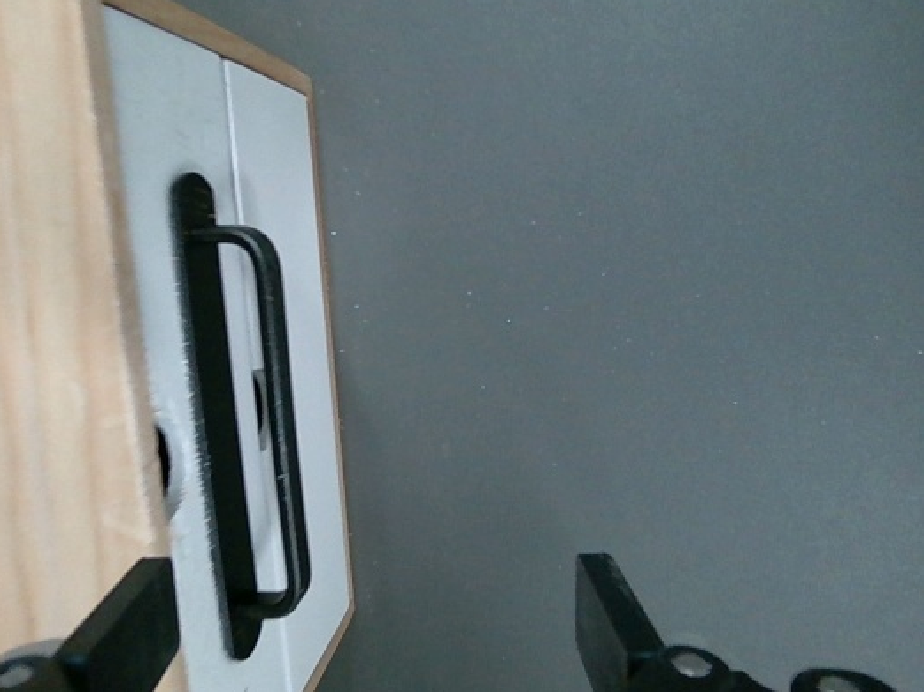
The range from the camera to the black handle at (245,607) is 29.2cm.
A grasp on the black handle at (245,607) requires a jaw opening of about 3.6cm.
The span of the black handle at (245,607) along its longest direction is 16.4cm.
